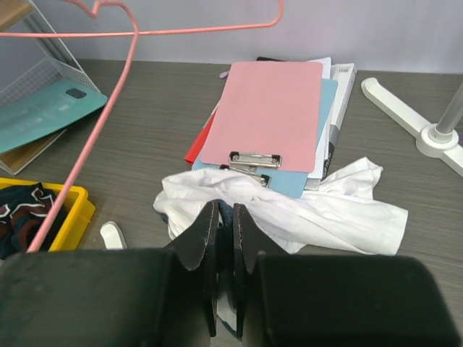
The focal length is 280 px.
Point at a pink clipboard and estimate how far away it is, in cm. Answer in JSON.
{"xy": [268, 111], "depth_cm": 60.1}
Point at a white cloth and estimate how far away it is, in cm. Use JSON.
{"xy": [340, 216], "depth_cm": 43.1}
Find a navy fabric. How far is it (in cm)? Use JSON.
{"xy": [26, 205], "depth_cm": 50.3}
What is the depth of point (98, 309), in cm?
3.0
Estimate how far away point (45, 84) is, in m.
0.839
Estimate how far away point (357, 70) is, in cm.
64.8
